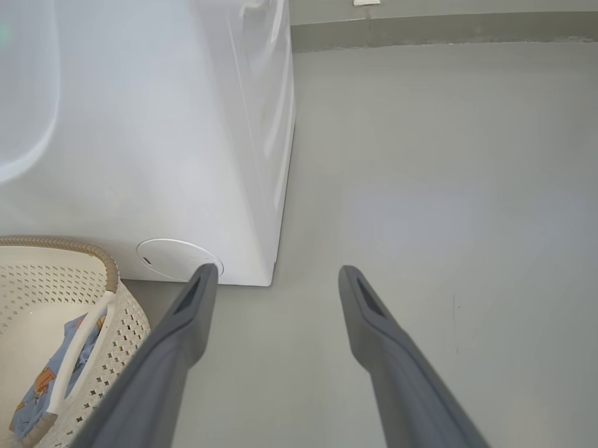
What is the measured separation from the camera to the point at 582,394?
32.9cm

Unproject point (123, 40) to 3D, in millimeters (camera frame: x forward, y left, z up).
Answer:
(159, 98, 104)

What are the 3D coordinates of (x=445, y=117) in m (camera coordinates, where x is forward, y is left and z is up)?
(0.607, -0.280, 0.204)

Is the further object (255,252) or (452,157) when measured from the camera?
(452,157)

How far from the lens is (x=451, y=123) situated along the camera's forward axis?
59.7cm

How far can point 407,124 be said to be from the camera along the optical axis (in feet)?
1.99

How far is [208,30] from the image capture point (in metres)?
0.17

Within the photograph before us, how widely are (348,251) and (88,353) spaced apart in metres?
0.34

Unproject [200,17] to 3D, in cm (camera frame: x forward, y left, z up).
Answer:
(15.5, 5.2, 11.0)

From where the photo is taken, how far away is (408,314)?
390 millimetres

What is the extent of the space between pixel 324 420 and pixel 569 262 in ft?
1.22

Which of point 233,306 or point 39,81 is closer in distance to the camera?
point 39,81

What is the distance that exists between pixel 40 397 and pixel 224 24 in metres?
0.39

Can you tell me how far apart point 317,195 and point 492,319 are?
0.952ft

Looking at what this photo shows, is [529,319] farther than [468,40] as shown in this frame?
No

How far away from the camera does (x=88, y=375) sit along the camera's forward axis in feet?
0.82

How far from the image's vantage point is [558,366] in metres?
0.35

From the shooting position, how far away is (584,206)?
467 mm

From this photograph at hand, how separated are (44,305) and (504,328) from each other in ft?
2.07

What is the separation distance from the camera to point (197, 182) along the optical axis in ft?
0.82

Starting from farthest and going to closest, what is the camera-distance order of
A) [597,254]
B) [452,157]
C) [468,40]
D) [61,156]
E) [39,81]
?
[468,40] > [452,157] > [597,254] > [61,156] > [39,81]

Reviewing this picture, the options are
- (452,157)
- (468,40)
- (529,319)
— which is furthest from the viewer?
(468,40)

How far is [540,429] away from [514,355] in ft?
0.24
